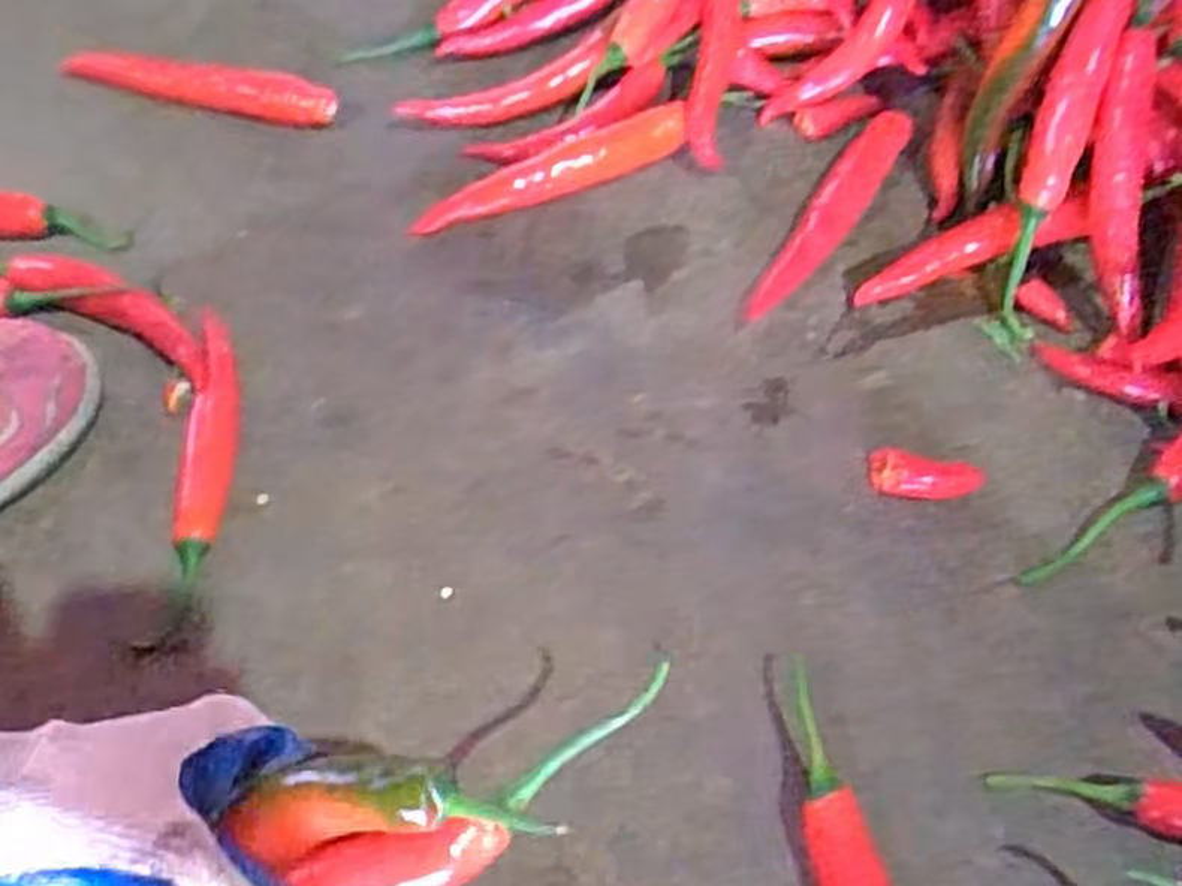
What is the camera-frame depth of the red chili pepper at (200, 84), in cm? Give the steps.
Opposite edges: (70, 56), (337, 109)
True span across the view ≈ 13.7 cm
Span in pixels = √((337 − 70)² + (109 − 56)²) = 272 px
Focal length ≈ 1110 px
Depth = focal length × true span / span in pixels = 1110 × 13.7 / 272 = 55.9 cm
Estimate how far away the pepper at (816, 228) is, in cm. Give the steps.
Opposite edges: (898, 110), (757, 319)
True span across the view ≈ 11.5 cm
Span in pixels = √((898 − 757)² + (319 − 110)²) = 252 px
Depth = focal length × true span / span in pixels = 1110 × 11.5 / 252 = 50.7 cm
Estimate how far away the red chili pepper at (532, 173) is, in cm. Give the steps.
Opposite edges: (411, 227), (685, 124)
True span across the view ≈ 13.9 cm
Span in pixels = √((685 − 411)² + (227 − 124)²) = 293 px
Depth = focal length × true span / span in pixels = 1110 × 13.9 / 293 = 52.7 cm
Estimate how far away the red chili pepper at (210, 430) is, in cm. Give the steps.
Opposite edges: (225, 325), (185, 583)
True span across the view ≈ 10.4 cm
Span in pixels = √((225 − 185)² + (583 − 325)²) = 261 px
Depth = focal length × true span / span in pixels = 1110 × 10.4 / 261 = 44.2 cm
